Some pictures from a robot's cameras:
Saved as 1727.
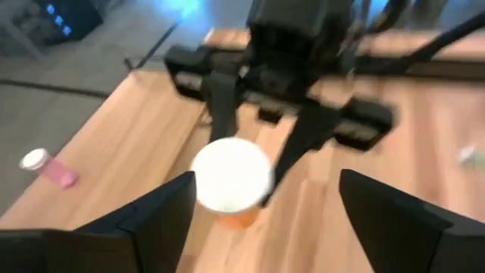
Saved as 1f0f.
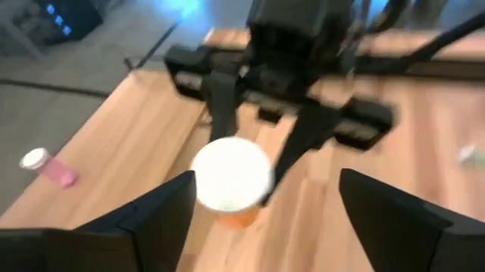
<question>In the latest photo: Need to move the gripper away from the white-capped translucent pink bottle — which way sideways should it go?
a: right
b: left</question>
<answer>a: right</answer>
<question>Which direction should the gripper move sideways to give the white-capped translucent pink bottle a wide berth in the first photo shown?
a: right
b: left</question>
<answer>a: right</answer>
